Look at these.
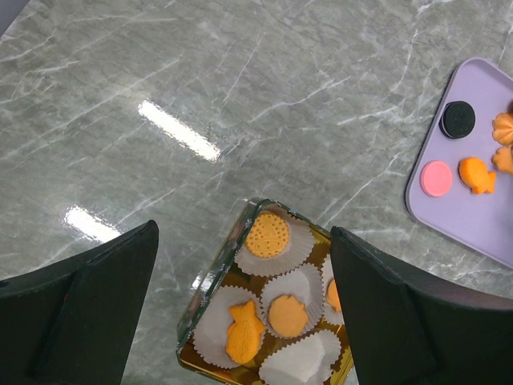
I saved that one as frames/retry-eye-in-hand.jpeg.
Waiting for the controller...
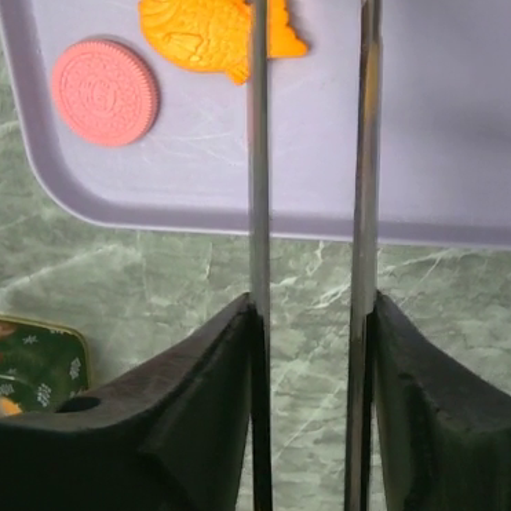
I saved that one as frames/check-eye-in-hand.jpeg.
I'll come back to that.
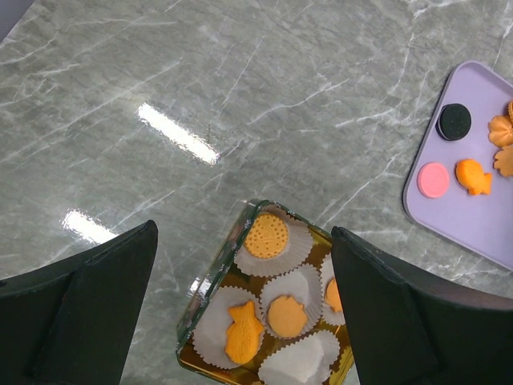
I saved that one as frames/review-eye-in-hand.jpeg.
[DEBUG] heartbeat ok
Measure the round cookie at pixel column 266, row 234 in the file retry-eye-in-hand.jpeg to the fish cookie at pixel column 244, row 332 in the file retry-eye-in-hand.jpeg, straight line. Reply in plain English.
They're about 101 mm apart.

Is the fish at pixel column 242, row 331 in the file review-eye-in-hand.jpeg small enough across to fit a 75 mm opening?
Yes.

